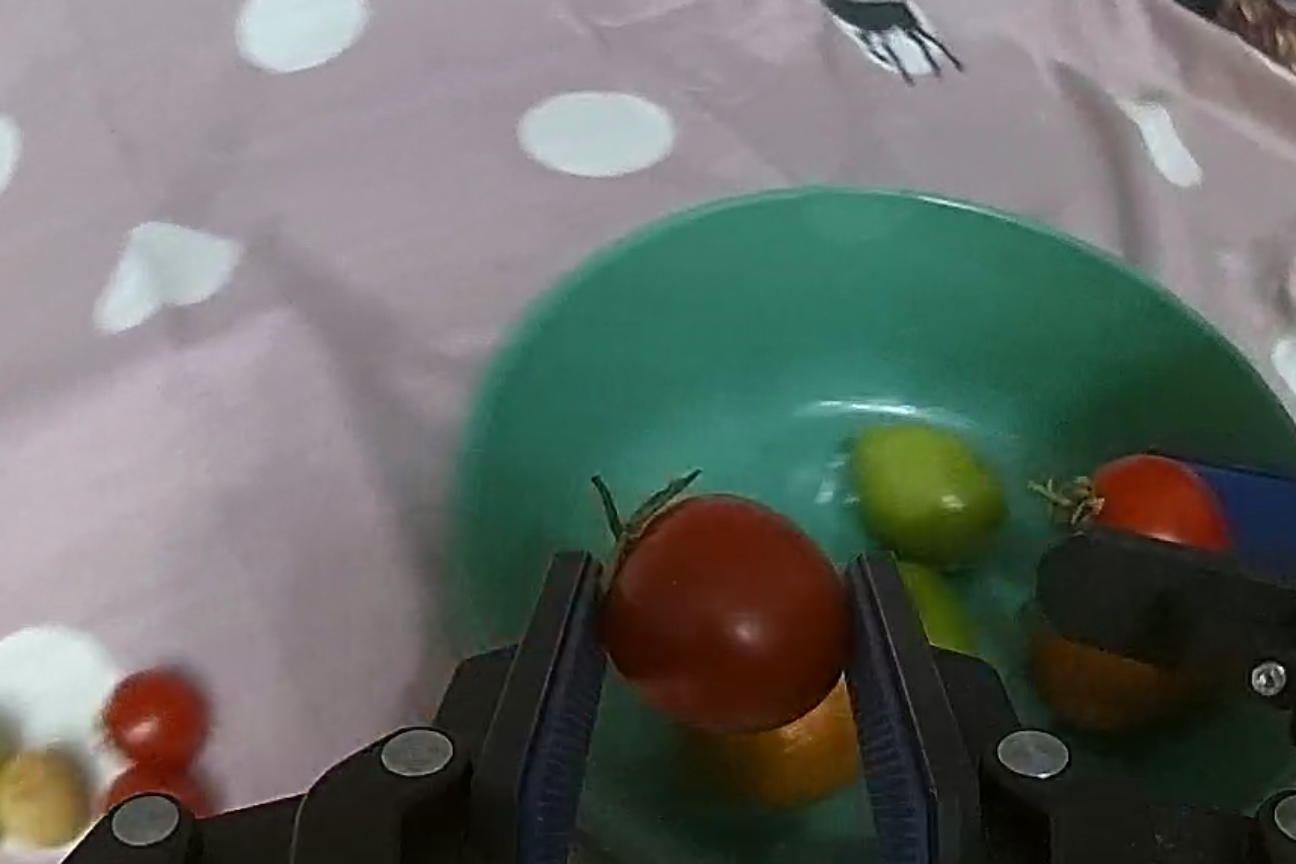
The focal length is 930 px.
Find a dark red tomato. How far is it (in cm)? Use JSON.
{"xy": [723, 617], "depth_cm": 10.6}
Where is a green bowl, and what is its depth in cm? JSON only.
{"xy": [732, 346], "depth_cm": 27.4}
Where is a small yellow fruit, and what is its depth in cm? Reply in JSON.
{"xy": [36, 795], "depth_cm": 16.5}
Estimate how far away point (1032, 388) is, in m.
0.281
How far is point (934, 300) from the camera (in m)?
0.280
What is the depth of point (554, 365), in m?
0.226
